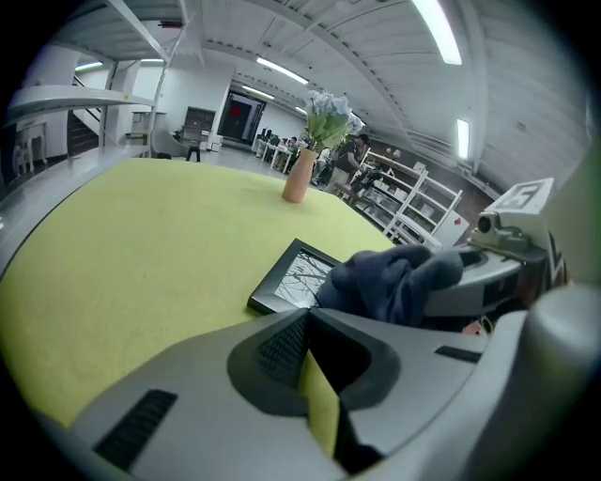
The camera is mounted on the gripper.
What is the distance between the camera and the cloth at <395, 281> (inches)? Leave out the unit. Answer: 3.8
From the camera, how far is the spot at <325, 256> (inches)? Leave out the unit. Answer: 8.0
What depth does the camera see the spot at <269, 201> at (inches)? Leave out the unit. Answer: 12.1
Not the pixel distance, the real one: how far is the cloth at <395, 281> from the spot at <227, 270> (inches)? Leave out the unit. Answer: 6.0
